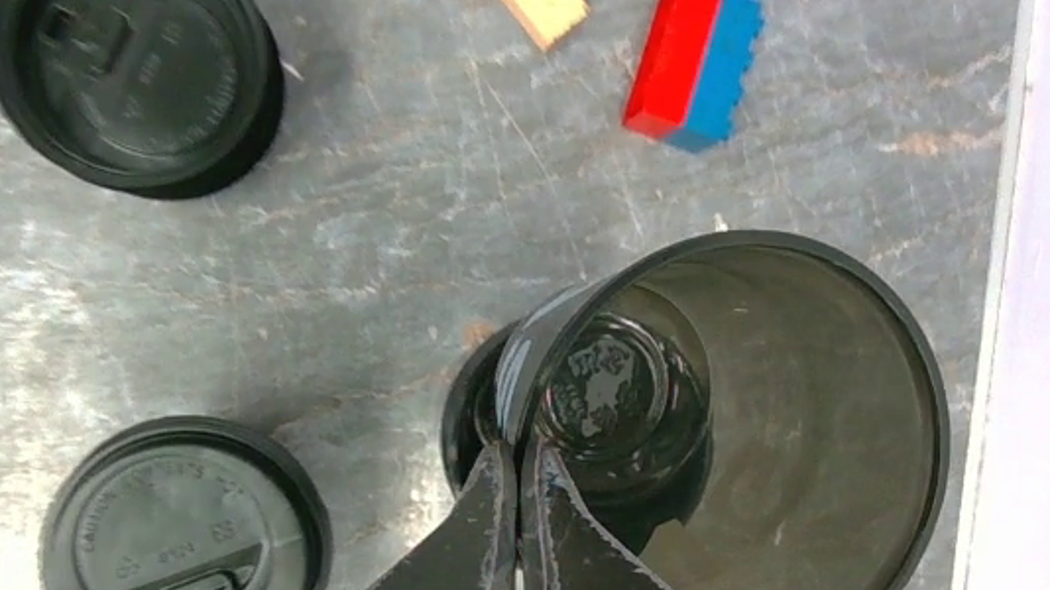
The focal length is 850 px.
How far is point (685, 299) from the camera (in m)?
0.21
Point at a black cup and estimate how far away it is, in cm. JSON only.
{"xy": [722, 376], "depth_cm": 21.5}
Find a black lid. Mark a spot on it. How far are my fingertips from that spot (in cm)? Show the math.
Where the fingertips would meet: at (521, 464), depth: about 15.0 cm
Black lid: at (183, 531), depth: about 26.7 cm
Ahead = object depth - fingertip depth = 26.7 - 15.0 = 11.7 cm
Right of the fingertips: about -10.8 cm
Down from the fingertips: about 3.5 cm
Distance = sqrt(ahead^2 + right^2 + down^2) = sqrt(11.7^2 + (-10.8)^2 + 3.5^2) = 16.3 cm
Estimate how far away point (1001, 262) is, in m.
0.43
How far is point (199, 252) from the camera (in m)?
0.36
